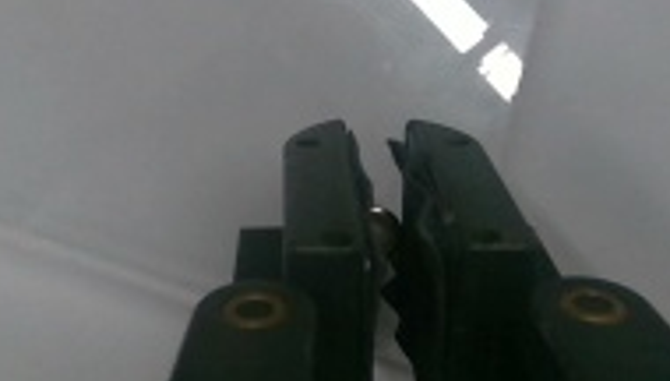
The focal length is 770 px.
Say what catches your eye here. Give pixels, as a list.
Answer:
- small metal post [375,227]

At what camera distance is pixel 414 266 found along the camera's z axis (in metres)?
0.087

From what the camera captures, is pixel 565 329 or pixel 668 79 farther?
pixel 668 79

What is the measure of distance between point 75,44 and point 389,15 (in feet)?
0.173

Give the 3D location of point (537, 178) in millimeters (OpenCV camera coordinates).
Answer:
(33, -2, 126)

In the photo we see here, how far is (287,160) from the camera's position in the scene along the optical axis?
0.293 feet

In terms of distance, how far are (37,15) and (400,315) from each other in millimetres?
80

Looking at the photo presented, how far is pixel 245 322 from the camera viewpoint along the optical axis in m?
0.068

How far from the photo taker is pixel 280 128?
0.408 ft

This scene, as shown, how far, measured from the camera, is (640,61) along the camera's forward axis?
0.130 meters

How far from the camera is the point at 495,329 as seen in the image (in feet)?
0.250

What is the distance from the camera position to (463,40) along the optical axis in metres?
0.129

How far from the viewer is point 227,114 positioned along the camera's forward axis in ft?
0.407

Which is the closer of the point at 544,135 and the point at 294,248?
the point at 294,248

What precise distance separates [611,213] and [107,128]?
8.2 cm

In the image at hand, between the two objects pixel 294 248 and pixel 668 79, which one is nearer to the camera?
pixel 294 248

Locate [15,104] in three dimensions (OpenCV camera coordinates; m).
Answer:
(-0.052, -0.014, 0.122)

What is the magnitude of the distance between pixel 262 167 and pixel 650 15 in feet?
0.235
